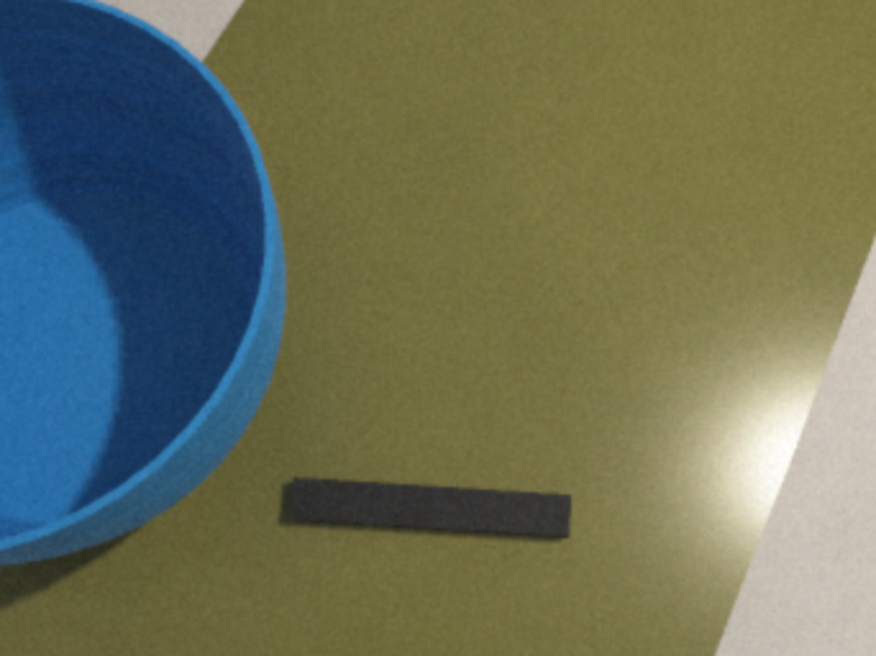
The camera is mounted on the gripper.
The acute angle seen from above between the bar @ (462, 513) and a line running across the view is 3°.
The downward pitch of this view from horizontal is 70°.
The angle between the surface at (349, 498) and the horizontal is 0°.
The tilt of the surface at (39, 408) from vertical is 90°.
